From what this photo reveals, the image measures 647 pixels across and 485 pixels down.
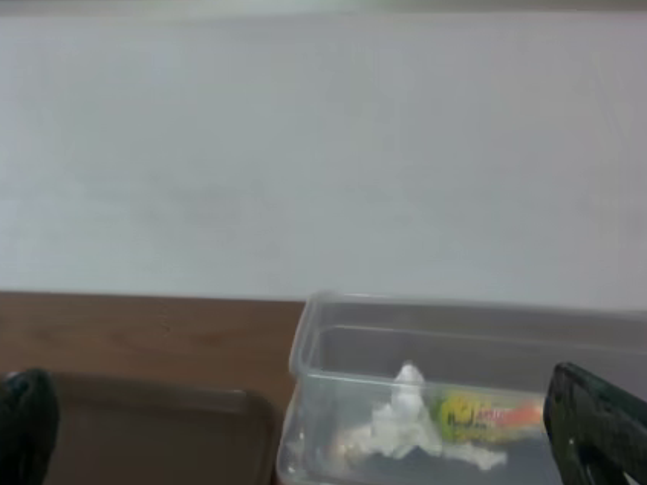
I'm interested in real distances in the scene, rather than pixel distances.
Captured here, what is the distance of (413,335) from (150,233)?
367 millimetres

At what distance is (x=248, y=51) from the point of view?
554mm

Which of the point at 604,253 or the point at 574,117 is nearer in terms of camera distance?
the point at 574,117

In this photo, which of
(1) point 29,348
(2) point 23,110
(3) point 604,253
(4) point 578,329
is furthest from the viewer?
(3) point 604,253

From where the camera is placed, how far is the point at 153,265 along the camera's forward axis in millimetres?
645

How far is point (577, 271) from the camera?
2.121 ft

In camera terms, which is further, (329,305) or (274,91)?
(274,91)

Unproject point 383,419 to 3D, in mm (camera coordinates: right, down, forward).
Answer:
(46, 139, 396)

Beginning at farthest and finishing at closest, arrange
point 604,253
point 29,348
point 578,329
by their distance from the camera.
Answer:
point 604,253 → point 29,348 → point 578,329

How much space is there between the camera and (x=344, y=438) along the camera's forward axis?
15.76 inches

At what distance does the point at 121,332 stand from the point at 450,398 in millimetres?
379

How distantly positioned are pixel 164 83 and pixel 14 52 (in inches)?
7.16

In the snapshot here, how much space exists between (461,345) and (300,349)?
0.157m

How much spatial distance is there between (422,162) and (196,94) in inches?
11.02

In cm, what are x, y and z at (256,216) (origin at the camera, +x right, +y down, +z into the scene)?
(-8.6, -3.3, 62.2)

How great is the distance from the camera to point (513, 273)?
2.124ft

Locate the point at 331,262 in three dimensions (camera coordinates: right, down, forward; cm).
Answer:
(0.8, 2.5, 64.2)

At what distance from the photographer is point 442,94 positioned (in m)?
0.571

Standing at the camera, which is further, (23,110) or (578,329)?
(23,110)

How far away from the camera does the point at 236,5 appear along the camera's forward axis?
54.0 cm

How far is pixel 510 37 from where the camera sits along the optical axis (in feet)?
1.806

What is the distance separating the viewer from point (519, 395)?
0.401 meters

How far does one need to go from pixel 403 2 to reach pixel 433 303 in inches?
13.07
